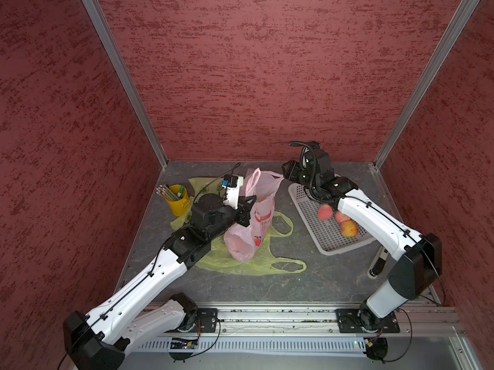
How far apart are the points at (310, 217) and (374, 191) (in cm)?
37.9
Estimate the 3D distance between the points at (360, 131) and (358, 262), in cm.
61.9
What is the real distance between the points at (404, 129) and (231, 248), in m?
0.96
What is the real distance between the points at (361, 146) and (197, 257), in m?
1.03
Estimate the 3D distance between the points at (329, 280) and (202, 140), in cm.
87.4
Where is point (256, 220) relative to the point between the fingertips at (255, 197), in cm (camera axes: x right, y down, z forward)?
0.2, 7.6, 3.0
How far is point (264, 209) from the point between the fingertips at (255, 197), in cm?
8.8
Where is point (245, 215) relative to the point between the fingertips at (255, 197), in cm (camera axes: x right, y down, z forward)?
-2.5, 4.1, -9.7
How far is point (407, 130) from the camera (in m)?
1.04
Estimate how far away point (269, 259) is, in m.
0.87
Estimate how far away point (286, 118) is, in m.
1.04
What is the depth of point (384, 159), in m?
1.22
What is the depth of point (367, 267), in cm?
87.5
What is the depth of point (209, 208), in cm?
50.5
